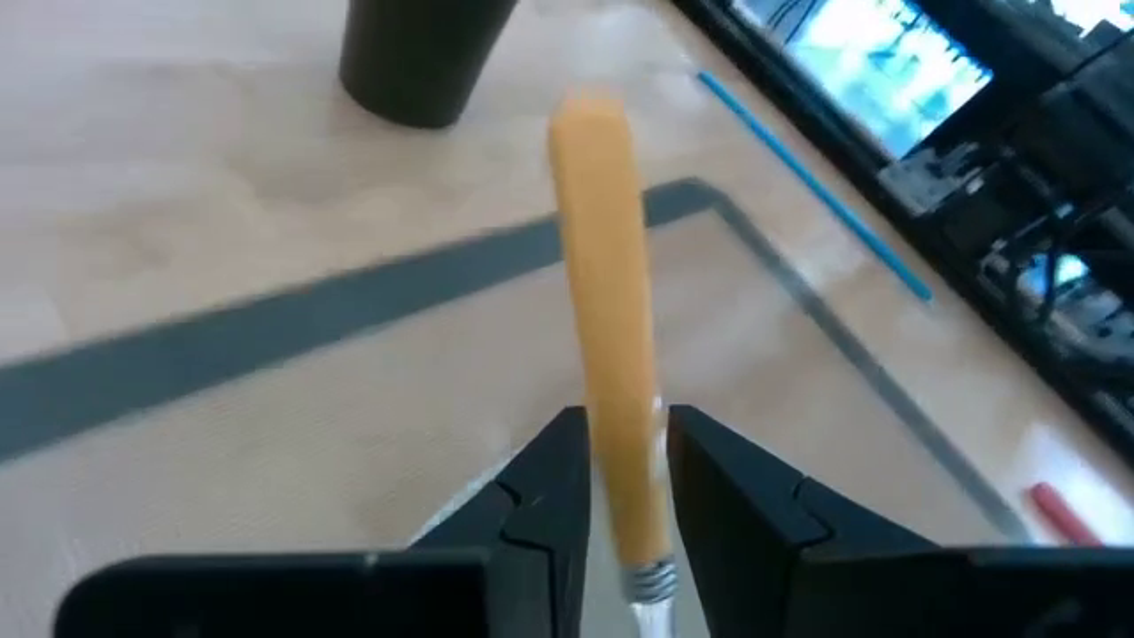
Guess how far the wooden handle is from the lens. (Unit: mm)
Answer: 112 mm.
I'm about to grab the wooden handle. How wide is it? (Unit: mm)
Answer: 14 mm.
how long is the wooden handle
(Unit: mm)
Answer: 92 mm.
